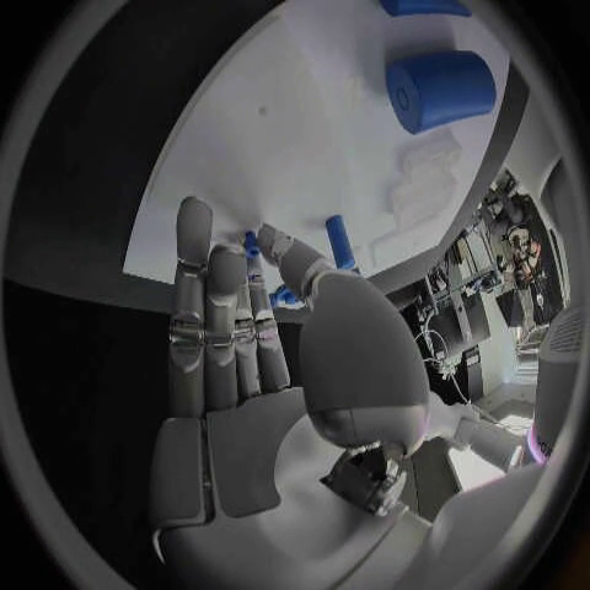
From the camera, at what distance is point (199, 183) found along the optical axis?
8.4cm

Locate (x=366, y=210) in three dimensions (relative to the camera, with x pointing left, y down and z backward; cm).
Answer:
(-7.8, -6.8, -15.1)

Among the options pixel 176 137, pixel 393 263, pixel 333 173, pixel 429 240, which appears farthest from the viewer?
pixel 393 263

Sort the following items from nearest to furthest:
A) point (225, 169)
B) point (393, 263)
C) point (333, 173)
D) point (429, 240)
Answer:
point (225, 169), point (333, 173), point (429, 240), point (393, 263)

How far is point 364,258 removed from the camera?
258mm

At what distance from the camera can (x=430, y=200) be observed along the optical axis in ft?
0.491

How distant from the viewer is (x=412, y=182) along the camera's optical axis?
123 millimetres

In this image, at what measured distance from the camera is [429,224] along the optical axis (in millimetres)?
198

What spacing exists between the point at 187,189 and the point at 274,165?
0.187 ft

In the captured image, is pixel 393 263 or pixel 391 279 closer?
pixel 393 263

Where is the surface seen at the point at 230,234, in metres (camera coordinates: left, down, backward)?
(0.050, -0.040, -0.130)

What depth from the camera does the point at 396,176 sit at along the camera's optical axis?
0.115 m

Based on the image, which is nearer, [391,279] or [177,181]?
[177,181]

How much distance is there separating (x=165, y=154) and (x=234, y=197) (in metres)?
0.050

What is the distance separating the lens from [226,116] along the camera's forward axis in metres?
0.058

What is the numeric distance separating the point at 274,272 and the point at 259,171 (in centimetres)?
14.0

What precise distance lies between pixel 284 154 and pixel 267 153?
1.0 cm

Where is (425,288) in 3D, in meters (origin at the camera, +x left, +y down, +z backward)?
(-1.081, -0.039, -1.060)

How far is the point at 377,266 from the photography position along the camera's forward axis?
0.311 meters

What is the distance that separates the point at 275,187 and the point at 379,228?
0.146 m

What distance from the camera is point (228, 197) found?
0.328ft

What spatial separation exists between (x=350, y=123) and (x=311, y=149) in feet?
0.091
